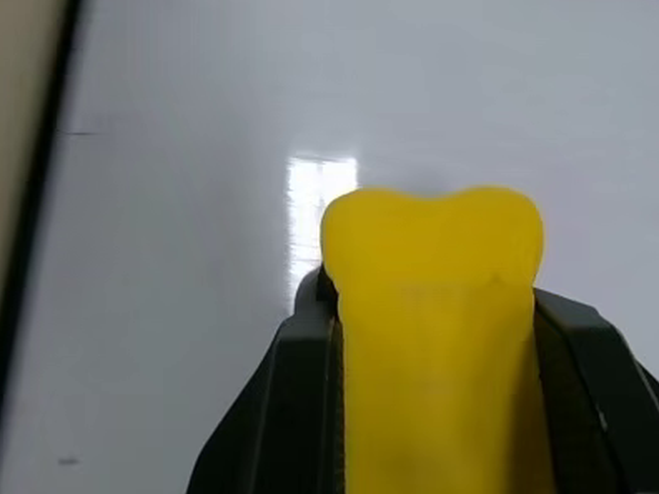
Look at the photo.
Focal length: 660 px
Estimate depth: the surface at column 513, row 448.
approximately 8.3 cm
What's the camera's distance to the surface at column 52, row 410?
approximately 9.5 cm
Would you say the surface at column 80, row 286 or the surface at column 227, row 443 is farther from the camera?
the surface at column 80, row 286
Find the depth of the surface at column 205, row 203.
approximately 11.1 cm
